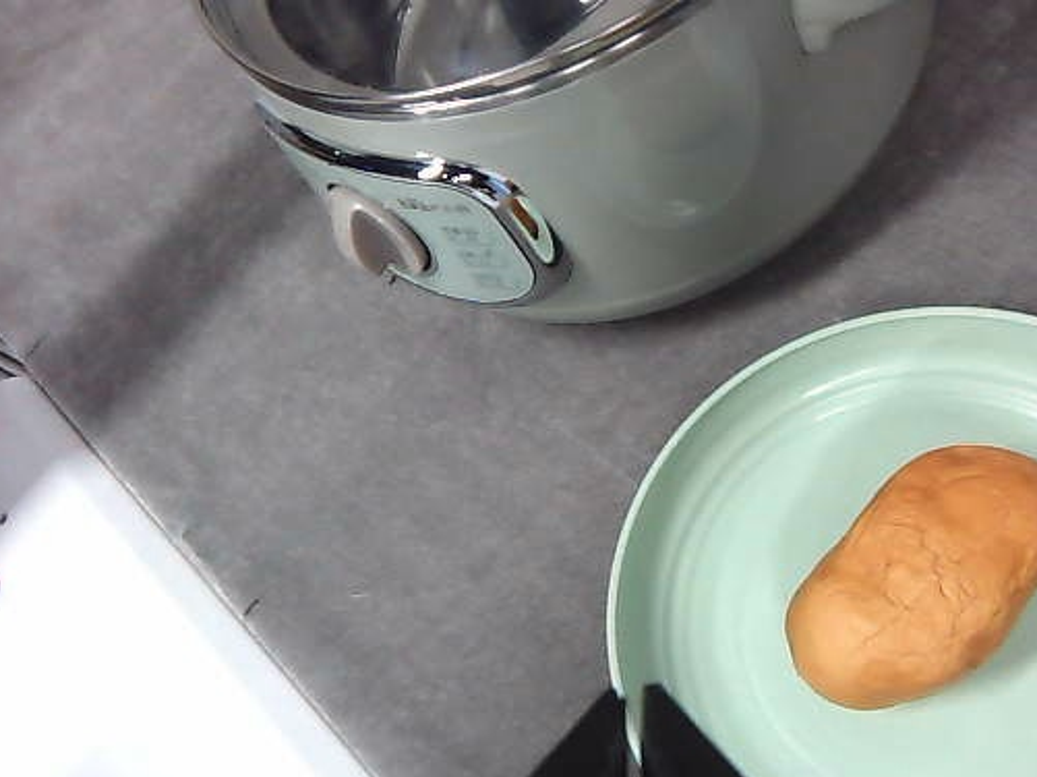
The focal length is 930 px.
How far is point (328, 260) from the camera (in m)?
0.446
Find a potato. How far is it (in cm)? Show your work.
Location: (928, 581)
Edge pixels: (830, 697), (1031, 457)
Size in the image = sqrt((1031 - 830)**2 + (697 - 457)**2) = 313 px
Actual size ~ 8.8 cm
Depth = focal length * actual size / size in the image = 930 * 8.8 / 313 = 26.1 cm
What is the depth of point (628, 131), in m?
0.270
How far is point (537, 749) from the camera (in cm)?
33.2
